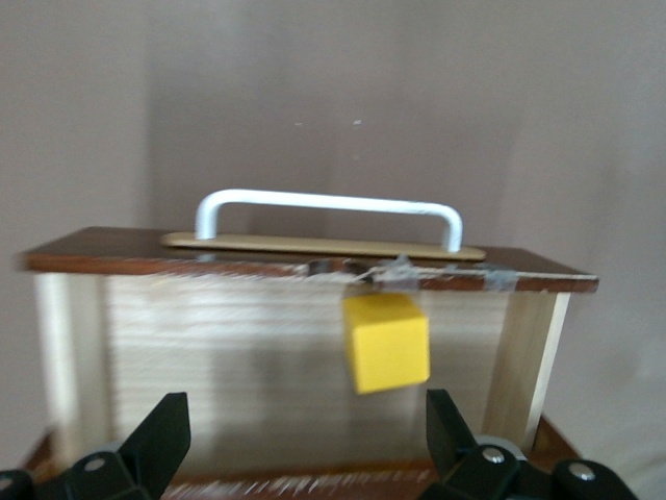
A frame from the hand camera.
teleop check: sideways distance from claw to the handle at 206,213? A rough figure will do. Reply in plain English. Approximately 6 cm left.
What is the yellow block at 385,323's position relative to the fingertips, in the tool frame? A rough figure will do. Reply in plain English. 4 cm right, 1 cm up and 7 cm forward, relative to the hand.
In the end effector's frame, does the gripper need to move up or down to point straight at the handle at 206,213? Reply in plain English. In the gripper's own frame, pointing straight at the handle at 206,213 requires the gripper to move up.
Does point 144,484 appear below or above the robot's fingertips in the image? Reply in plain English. Point 144,484 appears below the robot's fingertips in the image.
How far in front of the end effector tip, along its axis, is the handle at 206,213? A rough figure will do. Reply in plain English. Something like 7 cm.
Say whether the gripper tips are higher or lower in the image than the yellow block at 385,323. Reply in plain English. The gripper tips are lower in the image.
